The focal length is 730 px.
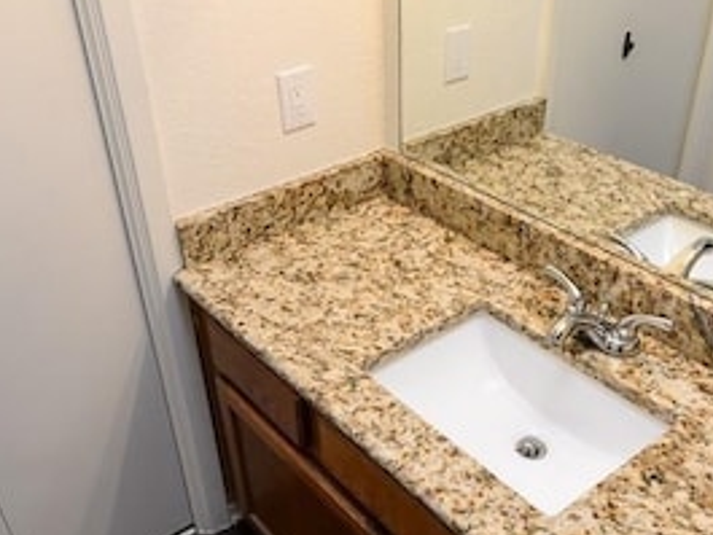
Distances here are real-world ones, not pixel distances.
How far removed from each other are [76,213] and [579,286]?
37.0 inches

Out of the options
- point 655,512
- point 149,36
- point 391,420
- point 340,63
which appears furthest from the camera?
point 340,63

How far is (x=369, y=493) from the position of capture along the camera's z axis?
1.17 m

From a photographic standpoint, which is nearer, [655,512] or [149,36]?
[655,512]

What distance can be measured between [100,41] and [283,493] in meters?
0.92

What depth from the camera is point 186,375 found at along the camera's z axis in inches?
64.5

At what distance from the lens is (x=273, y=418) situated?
1.40 m

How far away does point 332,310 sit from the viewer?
1362mm

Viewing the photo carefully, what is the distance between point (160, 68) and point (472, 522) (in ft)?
3.07

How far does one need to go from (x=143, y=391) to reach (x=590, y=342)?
0.97 metres

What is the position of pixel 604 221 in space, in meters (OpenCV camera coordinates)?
(0.45, -0.08, 1.30)

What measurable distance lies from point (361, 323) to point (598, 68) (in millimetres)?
650

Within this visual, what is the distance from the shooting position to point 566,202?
139 cm

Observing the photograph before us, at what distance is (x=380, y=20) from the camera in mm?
1572

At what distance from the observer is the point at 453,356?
1.34m

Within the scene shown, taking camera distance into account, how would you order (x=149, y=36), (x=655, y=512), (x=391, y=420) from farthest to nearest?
1. (x=149, y=36)
2. (x=391, y=420)
3. (x=655, y=512)

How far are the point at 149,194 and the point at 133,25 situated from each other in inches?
11.9

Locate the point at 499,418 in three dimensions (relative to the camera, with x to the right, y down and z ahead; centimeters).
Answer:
(26, 27, 129)

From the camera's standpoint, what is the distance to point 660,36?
123 centimetres

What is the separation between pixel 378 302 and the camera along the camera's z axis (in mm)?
1375

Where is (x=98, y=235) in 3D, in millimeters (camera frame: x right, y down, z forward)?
(-493, -58, 1427)

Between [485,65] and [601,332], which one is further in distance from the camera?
[485,65]
